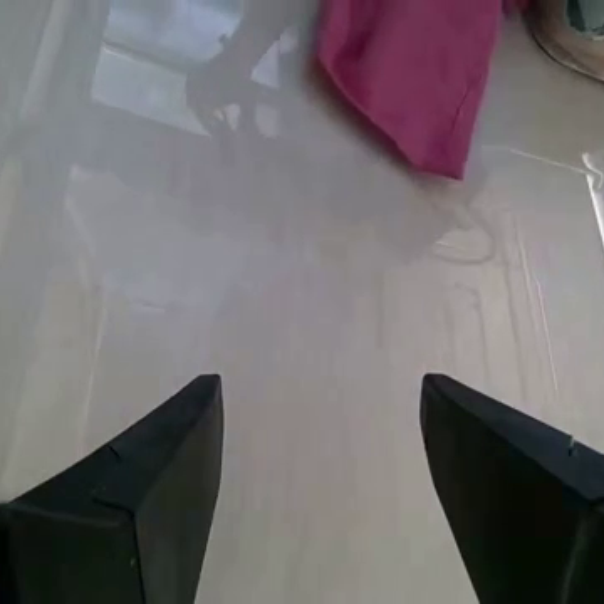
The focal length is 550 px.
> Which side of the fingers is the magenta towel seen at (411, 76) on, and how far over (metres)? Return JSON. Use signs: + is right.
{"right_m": 0.07}
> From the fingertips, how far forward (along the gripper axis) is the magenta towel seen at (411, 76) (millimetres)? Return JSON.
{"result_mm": 232}
